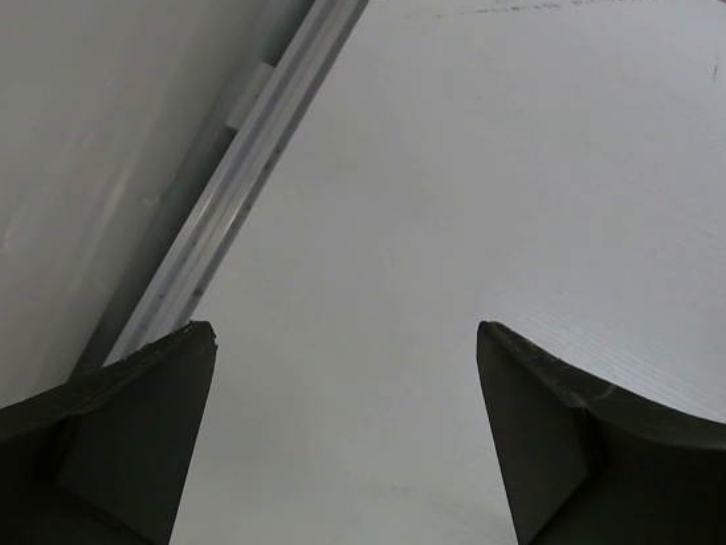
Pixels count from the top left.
[request] Going by depth from the camera, is the spot at pixel (x=217, y=78) the nearer one relative to the spot at pixel (x=149, y=467)? (yes/no)
[reply] No
[request] The spot at pixel (x=239, y=84) vs the spot at pixel (x=133, y=476): is the first one farther from the camera? (yes/no)
[reply] Yes
[request] How far off is the spot at pixel (x=200, y=134) from whoever took this picture in cm?
[reply] 47
[request] need distance the spot at pixel (x=239, y=84) to the spot at pixel (x=149, y=467)
Answer in cm.
[reply] 43
[request] Quick sanity check: the spot at pixel (x=570, y=255) more than 20 centimeters out from the camera? (yes/no)
[reply] Yes
[request] From this vantage point, how far off is the spot at pixel (x=330, y=184) in cm?
[reply] 42
